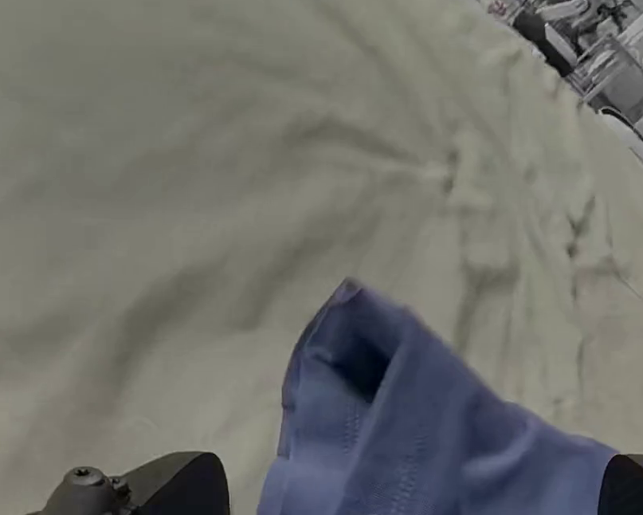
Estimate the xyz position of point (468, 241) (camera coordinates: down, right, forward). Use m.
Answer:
(-0.009, 0.085, 0.255)

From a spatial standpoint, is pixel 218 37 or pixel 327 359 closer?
pixel 327 359

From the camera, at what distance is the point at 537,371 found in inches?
8.58

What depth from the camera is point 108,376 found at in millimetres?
123

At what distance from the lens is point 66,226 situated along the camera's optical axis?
14.2 centimetres

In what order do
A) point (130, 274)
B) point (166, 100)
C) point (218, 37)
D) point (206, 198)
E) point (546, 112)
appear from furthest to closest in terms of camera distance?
point (546, 112) → point (218, 37) → point (166, 100) → point (206, 198) → point (130, 274)

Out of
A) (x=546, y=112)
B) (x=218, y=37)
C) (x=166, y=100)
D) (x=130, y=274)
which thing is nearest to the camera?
(x=130, y=274)

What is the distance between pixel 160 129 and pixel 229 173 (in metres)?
0.037

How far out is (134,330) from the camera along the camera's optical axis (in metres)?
0.135

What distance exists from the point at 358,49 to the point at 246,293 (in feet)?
0.840

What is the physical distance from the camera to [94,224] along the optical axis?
0.148m

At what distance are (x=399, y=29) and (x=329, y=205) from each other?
1.019 ft

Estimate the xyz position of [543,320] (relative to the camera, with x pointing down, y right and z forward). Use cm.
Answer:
(3.9, 13.2, 24.9)

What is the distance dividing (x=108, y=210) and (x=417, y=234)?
0.149 m

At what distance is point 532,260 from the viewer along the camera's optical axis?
283 millimetres

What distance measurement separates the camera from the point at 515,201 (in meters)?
0.322

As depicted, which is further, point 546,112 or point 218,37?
point 546,112

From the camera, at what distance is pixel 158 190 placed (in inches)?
6.70

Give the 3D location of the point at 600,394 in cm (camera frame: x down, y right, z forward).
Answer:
(9.0, 17.4, 24.2)

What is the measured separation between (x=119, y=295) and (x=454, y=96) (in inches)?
13.84

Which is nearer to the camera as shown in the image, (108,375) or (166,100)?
(108,375)

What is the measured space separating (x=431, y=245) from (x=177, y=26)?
0.630 feet

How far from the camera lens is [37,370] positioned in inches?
4.39
